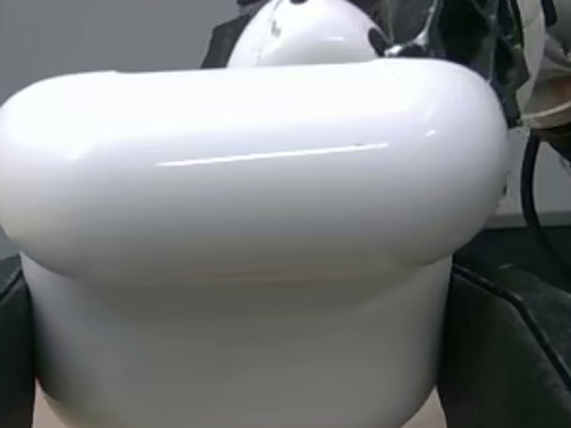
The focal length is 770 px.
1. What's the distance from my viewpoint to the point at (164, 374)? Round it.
~9 centimeters
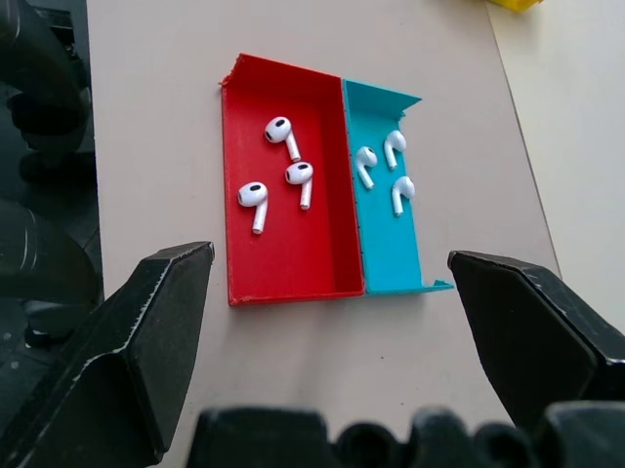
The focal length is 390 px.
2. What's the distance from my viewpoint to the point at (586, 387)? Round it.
~6 centimeters
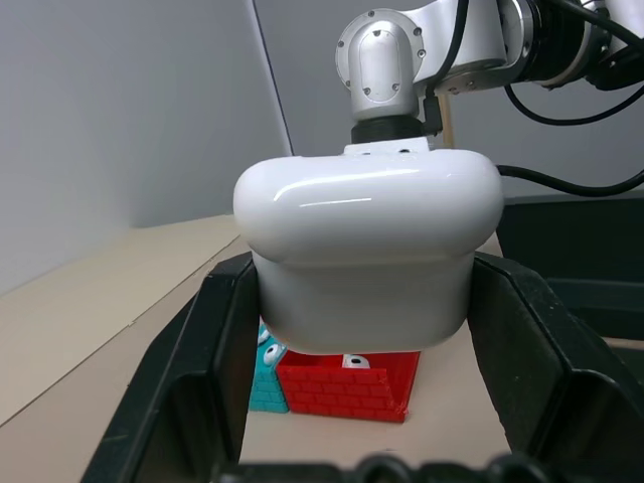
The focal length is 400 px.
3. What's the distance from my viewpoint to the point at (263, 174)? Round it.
~7 centimeters
